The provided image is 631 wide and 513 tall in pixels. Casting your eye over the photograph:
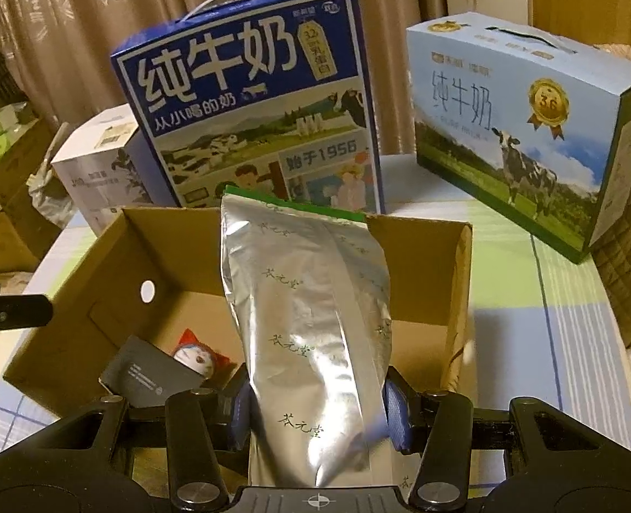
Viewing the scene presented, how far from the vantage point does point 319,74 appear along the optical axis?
358 mm

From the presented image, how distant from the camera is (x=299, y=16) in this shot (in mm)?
317

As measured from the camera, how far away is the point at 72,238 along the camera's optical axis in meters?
0.61

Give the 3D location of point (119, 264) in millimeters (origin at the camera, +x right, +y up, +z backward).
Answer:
(-201, -6, -385)

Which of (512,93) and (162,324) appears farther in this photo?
(162,324)

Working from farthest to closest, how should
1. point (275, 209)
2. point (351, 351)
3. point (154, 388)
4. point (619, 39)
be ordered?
point (619, 39)
point (154, 388)
point (275, 209)
point (351, 351)

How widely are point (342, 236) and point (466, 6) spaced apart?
2.766 ft

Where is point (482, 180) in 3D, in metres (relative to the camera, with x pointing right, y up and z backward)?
(0.200, 0.093, -0.459)

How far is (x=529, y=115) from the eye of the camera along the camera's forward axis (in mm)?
346

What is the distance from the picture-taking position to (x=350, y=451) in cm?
11.0

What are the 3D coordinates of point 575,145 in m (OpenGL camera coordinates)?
(0.239, 0.105, -0.314)

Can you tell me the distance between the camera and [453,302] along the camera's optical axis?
0.871 ft

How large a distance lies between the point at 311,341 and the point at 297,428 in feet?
0.09

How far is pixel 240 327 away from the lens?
0.14 m

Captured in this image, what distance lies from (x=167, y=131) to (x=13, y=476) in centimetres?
35.8

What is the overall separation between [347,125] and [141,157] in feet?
0.73

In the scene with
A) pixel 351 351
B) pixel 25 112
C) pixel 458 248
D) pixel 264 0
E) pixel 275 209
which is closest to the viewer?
pixel 351 351

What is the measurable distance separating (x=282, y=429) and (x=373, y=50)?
1.32m

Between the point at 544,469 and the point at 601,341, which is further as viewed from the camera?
the point at 601,341

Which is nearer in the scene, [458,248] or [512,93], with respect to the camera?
[458,248]

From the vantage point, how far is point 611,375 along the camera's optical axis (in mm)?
288

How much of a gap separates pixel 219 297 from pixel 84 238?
32.5 cm

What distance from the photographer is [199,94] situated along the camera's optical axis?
34.4 centimetres
